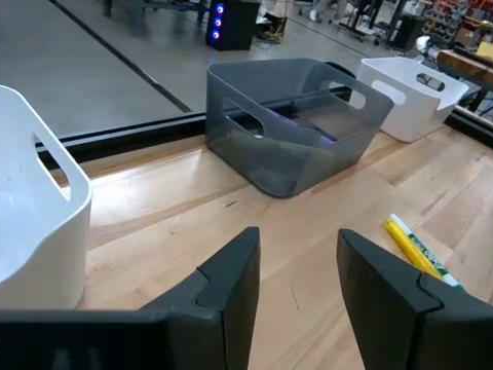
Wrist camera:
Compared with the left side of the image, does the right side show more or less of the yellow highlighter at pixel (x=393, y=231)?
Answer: More.
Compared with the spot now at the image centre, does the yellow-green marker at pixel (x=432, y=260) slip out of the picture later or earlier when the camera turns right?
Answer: Later.
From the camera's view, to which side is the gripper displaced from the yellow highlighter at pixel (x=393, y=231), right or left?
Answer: Left.
